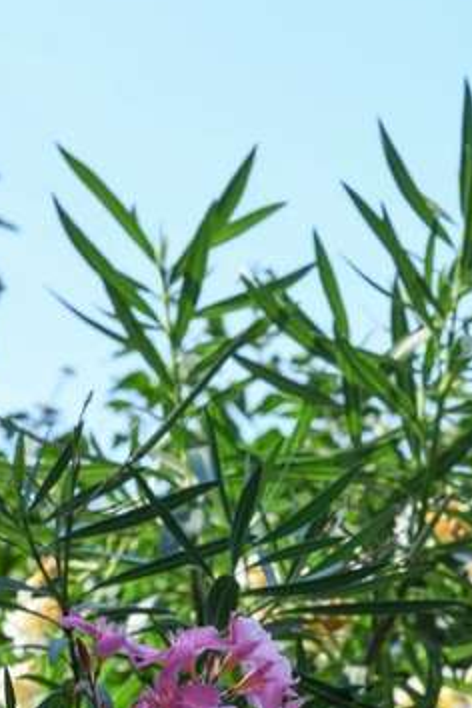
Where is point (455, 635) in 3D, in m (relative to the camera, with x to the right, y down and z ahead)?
(0.27, 0.35, 2.06)

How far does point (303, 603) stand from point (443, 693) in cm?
43

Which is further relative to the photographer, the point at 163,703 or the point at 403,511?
the point at 403,511

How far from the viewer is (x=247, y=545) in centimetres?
159

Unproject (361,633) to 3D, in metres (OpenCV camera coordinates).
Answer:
(0.16, 0.35, 2.12)

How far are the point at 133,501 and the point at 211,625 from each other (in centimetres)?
50

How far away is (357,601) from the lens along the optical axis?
5.85 ft

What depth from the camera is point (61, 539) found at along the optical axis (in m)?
1.50

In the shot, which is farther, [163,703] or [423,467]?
[423,467]

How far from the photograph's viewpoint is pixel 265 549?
5.91ft

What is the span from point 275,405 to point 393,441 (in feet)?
1.24

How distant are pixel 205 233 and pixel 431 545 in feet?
1.61

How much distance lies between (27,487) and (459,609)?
0.53m

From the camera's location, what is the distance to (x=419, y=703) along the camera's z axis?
6.19ft

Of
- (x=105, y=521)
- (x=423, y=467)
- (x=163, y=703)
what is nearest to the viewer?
(x=163, y=703)

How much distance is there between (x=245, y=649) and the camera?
122cm

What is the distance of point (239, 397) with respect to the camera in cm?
233

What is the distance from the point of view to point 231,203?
203cm

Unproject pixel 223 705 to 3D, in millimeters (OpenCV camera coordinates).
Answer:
(-9, 253, 1212)

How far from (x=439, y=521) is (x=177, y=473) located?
0.34 metres

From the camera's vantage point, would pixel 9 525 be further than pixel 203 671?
Yes

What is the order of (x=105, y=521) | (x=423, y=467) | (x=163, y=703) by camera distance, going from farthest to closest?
1. (x=423, y=467)
2. (x=105, y=521)
3. (x=163, y=703)

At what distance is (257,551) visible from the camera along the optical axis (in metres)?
1.80
